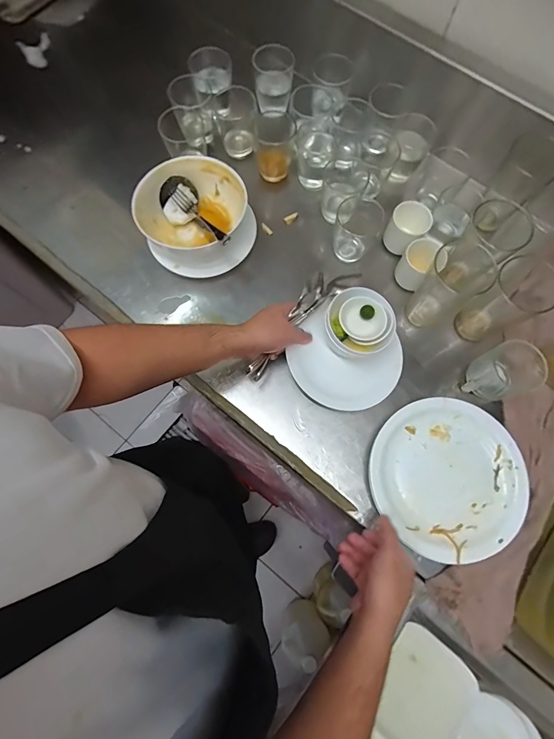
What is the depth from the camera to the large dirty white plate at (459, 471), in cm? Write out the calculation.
Edge pixels: (446, 397), (446, 565)
True size parallel to the image plane ≈ 25.3 cm
Size in pixels = 565 - 397 = 168 px
Focal length ≈ 360 px
Depth = focal length × true size / size in pixels = 360 × 25.3 / 168 = 54.2 cm
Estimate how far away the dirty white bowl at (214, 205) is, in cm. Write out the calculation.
Edge pixels: (130, 202), (247, 202)
True size parallel to the image plane ≈ 20.3 cm
Size in pixels = 247 - 130 = 117 px
Depth = focal length × true size / size in pixels = 360 × 20.3 / 117 = 62.5 cm
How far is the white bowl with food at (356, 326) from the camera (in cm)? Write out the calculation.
Edge pixels: (324, 322), (396, 322)
True size parallel to the image plane ≈ 11.4 cm
Size in pixels = 396 - 324 = 72 px
Depth = focal length × true size / size in pixels = 360 × 11.4 / 72 = 57.0 cm
